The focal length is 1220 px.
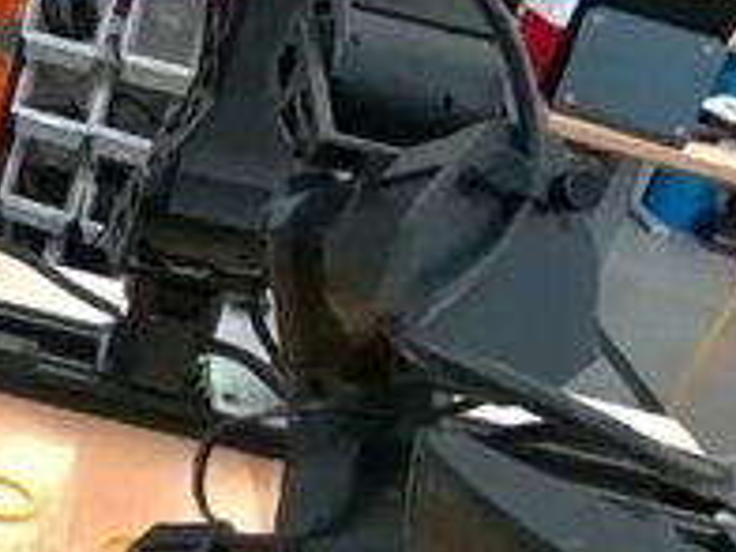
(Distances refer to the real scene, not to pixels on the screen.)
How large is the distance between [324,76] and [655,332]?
10.821ft

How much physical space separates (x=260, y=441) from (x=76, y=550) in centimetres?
15.3

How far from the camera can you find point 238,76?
592 mm

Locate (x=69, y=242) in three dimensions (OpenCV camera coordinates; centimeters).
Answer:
(-57.5, -6.6, 230.4)

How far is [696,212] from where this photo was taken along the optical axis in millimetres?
4606

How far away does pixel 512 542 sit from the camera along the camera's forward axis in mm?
91

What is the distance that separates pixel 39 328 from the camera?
67.8cm

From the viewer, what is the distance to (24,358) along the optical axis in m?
0.64

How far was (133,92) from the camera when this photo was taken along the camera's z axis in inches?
89.56

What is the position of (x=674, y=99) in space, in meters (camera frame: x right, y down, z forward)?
(0.491, -0.299, 2.257)

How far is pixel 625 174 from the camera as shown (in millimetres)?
2633

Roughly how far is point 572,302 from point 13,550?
0.947ft

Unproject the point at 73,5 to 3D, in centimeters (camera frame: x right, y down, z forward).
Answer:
(-56.4, -52.4, 229.1)

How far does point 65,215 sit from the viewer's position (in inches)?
90.76

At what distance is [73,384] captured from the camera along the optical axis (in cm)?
64.6
